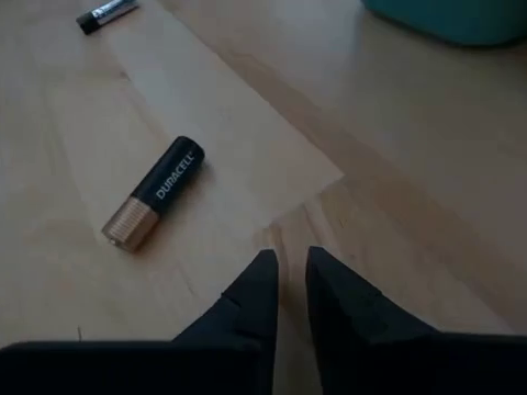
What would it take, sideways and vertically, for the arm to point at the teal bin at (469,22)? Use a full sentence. In the plane normal to the approach direction, the tool must move to align with the teal bin by 0.074 metres right and 0.072 metres up.
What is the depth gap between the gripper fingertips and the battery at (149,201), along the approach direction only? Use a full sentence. Along the gripper's pointing direction, the battery at (149,201) lies ahead of the fingertips by 0.026 metres.
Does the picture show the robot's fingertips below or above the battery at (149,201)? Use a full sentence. The robot's fingertips appear below the battery at (149,201) in the picture.
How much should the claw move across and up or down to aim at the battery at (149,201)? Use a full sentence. You point straight at the battery at (149,201) after moving 0.049 metres left and 0.009 metres up.
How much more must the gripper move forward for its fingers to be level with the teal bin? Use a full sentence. To be level with the teal bin, the gripper must still advance 0.059 metres.
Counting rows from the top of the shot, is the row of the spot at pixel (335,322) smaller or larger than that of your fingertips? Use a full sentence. The row number is larger for the spot at pixel (335,322).
